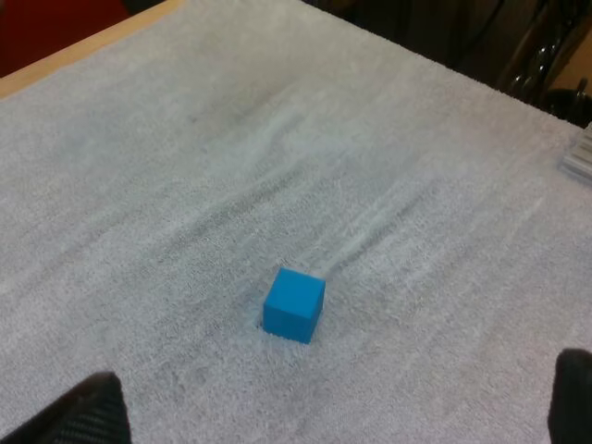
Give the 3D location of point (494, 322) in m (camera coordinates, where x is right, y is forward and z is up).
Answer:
(0.147, 0.446, -0.071)

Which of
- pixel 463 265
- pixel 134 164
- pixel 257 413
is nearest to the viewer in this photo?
pixel 257 413

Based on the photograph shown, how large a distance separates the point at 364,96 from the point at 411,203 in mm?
159

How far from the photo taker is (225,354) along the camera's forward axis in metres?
0.421

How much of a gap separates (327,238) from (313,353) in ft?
0.367

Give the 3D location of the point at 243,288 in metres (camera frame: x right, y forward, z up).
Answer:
(-0.052, 0.459, -0.046)

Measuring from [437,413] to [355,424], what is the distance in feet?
0.193

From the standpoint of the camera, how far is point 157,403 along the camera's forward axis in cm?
39.7

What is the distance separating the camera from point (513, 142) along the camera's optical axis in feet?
1.895

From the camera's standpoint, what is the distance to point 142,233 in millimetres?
491

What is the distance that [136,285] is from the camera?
0.457m

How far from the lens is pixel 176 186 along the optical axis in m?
0.526

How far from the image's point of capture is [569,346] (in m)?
0.432

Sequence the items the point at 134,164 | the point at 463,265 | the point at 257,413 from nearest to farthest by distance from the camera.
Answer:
the point at 257,413 → the point at 463,265 → the point at 134,164

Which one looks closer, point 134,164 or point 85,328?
point 85,328

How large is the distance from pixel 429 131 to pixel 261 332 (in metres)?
0.285

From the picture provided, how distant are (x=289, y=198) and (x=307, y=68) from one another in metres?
0.198

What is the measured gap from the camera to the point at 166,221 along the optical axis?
19.67 inches

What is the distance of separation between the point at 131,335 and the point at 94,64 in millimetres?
352

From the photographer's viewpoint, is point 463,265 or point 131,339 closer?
point 131,339

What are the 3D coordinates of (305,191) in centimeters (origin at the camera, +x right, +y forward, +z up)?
(-0.2, 52.7, 3.9)

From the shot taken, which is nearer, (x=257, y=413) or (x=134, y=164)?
(x=257, y=413)

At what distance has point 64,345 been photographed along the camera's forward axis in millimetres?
423
